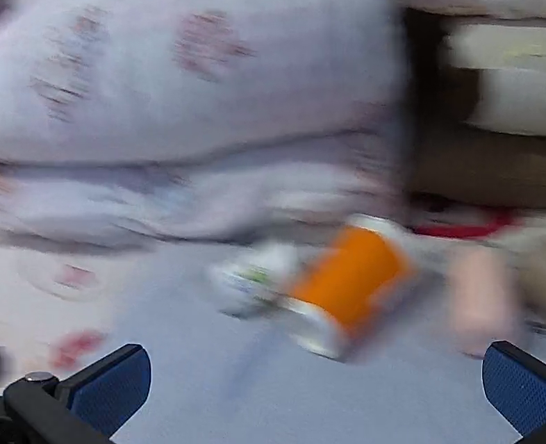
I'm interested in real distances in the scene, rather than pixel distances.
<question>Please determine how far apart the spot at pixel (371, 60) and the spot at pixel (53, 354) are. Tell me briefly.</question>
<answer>approx 0.496 m</answer>
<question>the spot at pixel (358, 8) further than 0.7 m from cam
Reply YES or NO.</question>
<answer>NO</answer>
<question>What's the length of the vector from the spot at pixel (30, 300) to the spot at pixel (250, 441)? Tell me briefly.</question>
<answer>0.406 m or so.</answer>
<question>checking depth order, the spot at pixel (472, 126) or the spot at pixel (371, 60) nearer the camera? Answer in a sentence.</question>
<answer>The spot at pixel (371, 60) is closer.</answer>
